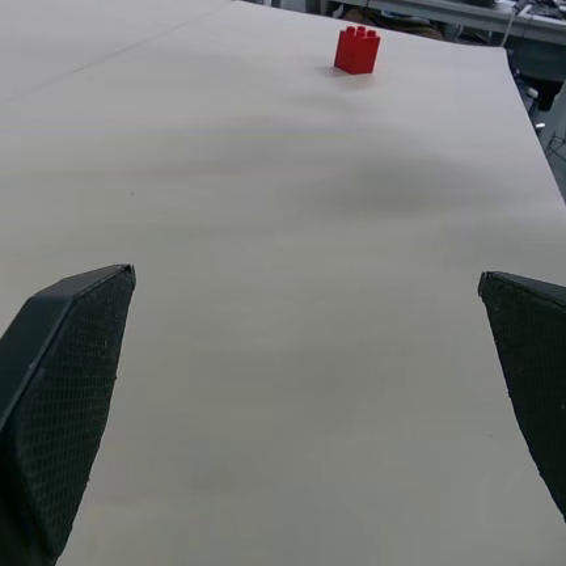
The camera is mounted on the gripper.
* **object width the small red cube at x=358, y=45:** 39 mm
